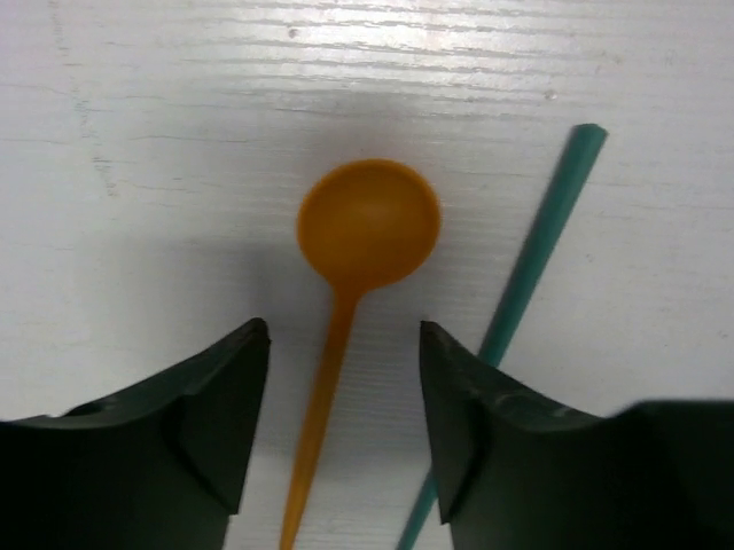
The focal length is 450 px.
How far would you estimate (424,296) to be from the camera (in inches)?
5.88

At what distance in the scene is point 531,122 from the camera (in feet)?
0.425

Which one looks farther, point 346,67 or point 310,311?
point 310,311

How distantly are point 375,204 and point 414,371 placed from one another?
6.5 centimetres

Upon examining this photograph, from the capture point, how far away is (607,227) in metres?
0.140

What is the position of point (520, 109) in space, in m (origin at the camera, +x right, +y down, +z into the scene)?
(0.046, -0.049, 0.128)

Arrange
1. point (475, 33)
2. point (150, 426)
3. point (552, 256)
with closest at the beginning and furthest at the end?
point (150, 426)
point (475, 33)
point (552, 256)

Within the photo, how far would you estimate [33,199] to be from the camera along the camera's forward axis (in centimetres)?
13.9

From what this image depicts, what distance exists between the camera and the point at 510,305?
15.0 centimetres

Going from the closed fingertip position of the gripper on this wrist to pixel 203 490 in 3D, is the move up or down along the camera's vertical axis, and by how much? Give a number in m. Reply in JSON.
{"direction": "down", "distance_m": 0.026}

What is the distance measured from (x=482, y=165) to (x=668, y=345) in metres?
0.093

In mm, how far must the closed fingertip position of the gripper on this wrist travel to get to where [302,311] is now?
15

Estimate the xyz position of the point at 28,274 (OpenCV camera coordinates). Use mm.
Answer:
(-110, -2, 148)

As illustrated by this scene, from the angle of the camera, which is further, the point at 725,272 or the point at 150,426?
the point at 725,272

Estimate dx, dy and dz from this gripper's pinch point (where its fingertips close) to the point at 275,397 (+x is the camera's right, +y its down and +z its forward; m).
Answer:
(-0.025, 0.026, 0.015)

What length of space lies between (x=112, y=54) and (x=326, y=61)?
0.060 meters

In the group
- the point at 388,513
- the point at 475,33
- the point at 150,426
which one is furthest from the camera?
the point at 388,513

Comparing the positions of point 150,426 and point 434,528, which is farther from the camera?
point 434,528

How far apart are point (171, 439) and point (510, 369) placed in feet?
0.392

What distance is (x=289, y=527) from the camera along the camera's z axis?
0.187 metres

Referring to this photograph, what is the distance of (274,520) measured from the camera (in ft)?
0.612

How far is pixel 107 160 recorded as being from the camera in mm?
135

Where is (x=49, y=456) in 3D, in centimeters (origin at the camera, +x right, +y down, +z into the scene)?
(-3.3, 1.9, 4.8)

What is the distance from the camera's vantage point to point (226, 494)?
0.105 m

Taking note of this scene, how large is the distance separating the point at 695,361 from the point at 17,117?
0.233 m

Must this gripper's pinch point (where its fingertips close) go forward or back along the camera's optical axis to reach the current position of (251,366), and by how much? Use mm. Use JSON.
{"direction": "back", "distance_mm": 21}

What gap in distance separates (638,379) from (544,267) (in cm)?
5.8
